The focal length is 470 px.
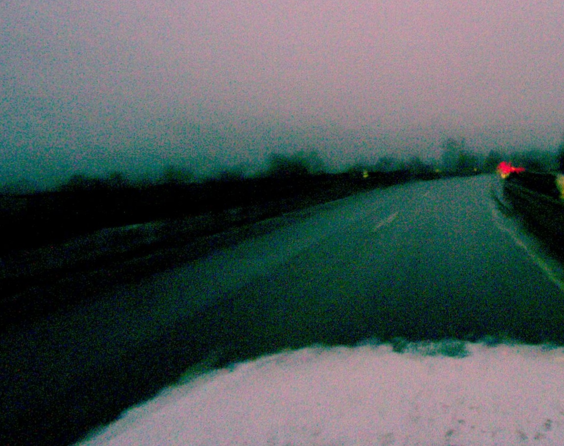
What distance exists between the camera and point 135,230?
11.0m

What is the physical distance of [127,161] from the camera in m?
10.9

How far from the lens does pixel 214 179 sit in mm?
16208

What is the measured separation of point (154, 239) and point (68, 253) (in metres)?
1.68

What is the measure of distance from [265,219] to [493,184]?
1793 centimetres

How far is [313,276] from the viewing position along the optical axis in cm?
688

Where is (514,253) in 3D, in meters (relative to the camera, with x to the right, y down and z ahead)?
(3.88, 0.58, 7.42)

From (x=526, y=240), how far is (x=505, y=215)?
4.90m

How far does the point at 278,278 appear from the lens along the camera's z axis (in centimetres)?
694

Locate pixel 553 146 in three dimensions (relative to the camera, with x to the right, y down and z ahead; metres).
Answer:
(5.80, -1.56, 9.09)

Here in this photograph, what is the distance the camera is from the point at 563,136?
898cm

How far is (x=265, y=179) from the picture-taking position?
20013 millimetres

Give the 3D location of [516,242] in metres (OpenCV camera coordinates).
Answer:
(4.56, 0.46, 8.65)

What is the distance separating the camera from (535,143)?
9.33 m

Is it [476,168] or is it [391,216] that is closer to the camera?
[391,216]

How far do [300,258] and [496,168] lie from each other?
72.7 feet

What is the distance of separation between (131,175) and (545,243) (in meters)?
8.39

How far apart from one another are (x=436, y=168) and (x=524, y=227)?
45.0 metres

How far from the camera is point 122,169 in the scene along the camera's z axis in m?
10.8
